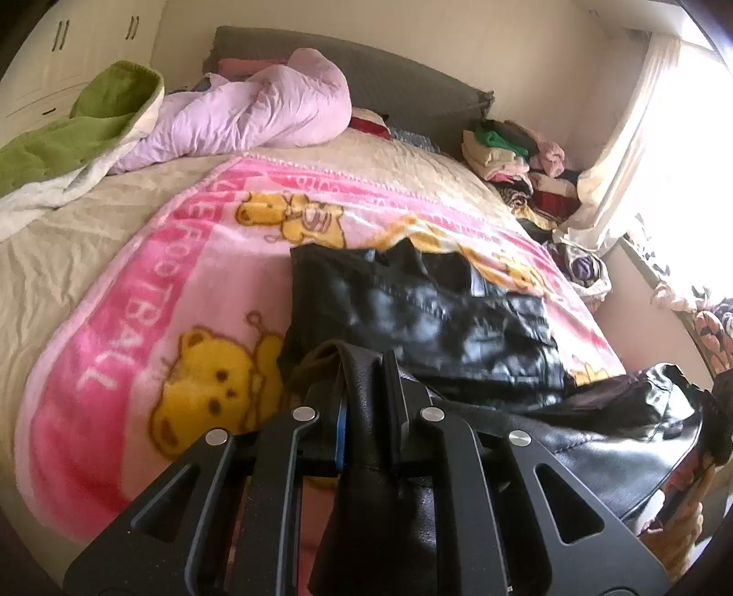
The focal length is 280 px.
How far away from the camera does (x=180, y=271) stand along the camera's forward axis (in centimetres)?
31.1

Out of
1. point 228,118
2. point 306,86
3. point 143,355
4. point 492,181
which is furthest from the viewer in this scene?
point 492,181

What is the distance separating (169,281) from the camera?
0.295 meters

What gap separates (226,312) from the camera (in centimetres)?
29.5

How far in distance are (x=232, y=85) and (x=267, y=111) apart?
0.221 metres

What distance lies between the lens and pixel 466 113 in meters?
1.718

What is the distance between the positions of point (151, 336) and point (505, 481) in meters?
0.322

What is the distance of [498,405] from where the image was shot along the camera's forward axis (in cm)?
30.5

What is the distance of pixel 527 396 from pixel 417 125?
77.78 inches

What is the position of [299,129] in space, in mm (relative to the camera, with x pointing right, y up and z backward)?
(-227, 557, -837)

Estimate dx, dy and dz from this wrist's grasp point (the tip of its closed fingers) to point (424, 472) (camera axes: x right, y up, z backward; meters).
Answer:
(0.017, -0.016, 0.064)

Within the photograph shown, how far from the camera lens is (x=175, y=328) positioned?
0.838ft

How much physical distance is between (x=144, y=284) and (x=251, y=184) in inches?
13.00

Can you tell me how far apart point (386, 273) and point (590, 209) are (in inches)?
77.98

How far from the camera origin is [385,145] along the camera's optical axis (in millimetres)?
1365

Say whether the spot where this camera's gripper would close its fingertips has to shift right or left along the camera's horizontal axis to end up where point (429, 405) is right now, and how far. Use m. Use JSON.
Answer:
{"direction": "right", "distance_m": 0.021}

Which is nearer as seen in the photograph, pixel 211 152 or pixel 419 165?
pixel 211 152

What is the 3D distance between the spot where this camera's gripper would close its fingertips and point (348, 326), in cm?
15.4

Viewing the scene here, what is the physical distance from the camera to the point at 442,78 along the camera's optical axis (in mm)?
1617

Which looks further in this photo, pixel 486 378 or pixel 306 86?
pixel 306 86

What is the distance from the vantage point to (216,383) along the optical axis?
0.231 metres

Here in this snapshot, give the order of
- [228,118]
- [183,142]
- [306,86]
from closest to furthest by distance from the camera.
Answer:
[183,142] < [228,118] < [306,86]

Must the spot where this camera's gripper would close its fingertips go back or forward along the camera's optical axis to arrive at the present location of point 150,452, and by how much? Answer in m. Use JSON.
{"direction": "forward", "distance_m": 0.022}

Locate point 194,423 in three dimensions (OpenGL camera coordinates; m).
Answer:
(-0.143, -0.110, -0.185)

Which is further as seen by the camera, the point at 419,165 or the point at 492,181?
the point at 492,181

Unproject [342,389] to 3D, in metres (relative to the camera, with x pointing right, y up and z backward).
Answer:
(-0.008, -0.034, -0.096)

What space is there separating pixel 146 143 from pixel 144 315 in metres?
0.564
